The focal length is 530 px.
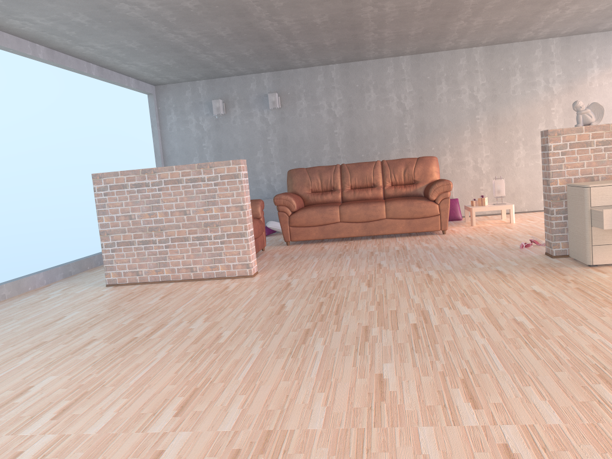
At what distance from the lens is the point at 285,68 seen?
798 centimetres

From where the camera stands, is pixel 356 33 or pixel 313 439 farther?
pixel 356 33

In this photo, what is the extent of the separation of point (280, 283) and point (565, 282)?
6.98ft

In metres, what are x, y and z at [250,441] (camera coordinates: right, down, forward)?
(-0.19, 0.72, 1.81)

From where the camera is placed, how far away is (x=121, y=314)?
3824mm

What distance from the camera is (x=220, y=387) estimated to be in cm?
230

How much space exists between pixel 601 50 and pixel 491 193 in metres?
2.48

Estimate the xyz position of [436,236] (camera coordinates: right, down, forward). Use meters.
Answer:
(1.55, 0.08, 6.28)

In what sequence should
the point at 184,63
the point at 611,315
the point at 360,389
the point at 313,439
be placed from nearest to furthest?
1. the point at 313,439
2. the point at 360,389
3. the point at 611,315
4. the point at 184,63

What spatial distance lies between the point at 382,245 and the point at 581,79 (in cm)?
417

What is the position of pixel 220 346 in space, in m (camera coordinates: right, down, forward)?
(-0.46, 0.63, 2.87)

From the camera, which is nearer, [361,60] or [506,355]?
[506,355]

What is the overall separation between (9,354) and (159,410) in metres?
1.48

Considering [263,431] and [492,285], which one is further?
[492,285]

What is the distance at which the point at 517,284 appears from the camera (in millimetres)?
3621

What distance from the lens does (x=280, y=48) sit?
6700 mm

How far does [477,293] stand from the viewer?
3495 mm

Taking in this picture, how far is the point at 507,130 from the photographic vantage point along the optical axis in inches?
307

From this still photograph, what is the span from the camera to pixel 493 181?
23.0ft

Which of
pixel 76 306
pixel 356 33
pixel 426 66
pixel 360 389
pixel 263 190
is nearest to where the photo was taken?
pixel 360 389

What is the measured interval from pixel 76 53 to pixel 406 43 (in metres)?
4.10

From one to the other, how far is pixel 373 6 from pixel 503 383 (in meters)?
4.28

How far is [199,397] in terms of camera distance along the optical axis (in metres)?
2.21
